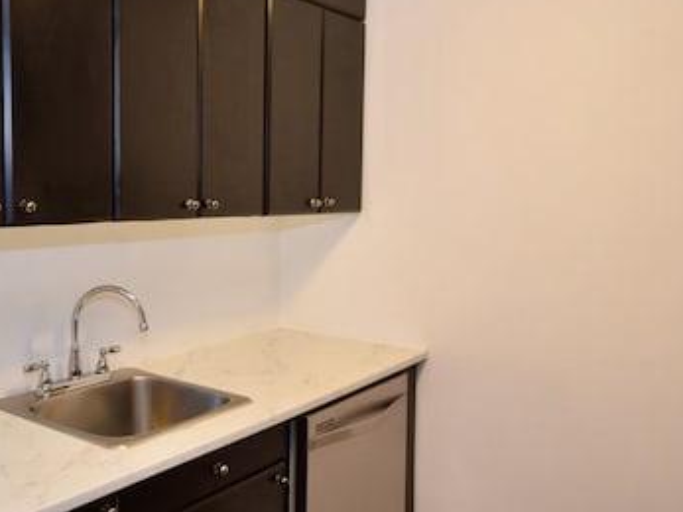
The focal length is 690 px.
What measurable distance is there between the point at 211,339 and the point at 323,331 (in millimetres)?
469

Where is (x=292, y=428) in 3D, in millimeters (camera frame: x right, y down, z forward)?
(-141, 474, 1914)

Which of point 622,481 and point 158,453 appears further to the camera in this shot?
point 622,481

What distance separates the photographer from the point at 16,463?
1385mm

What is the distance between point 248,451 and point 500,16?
159cm

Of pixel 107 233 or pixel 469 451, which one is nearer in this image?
pixel 107 233

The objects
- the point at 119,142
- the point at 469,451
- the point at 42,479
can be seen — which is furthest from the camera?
the point at 469,451

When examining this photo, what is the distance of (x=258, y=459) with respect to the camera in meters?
1.80

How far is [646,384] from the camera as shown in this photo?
222 centimetres

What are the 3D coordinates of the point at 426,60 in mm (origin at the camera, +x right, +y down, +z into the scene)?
(285, -685, 2471)

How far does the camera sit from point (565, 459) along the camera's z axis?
234 centimetres

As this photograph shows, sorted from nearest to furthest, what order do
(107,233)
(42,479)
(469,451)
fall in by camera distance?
(42,479)
(107,233)
(469,451)

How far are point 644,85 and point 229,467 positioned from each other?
1.59 m

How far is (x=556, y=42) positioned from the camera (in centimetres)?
226

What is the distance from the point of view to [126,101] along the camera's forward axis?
5.39ft

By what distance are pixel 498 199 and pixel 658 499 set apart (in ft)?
3.28

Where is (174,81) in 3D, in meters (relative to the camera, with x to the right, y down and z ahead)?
(-0.45, -0.47, 1.78)

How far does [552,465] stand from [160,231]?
4.86ft

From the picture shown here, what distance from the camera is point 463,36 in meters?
2.40

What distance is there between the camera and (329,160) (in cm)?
243

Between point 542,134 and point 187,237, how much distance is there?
121 centimetres

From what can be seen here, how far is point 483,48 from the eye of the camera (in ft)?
7.78

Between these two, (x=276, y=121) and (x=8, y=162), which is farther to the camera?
(x=276, y=121)
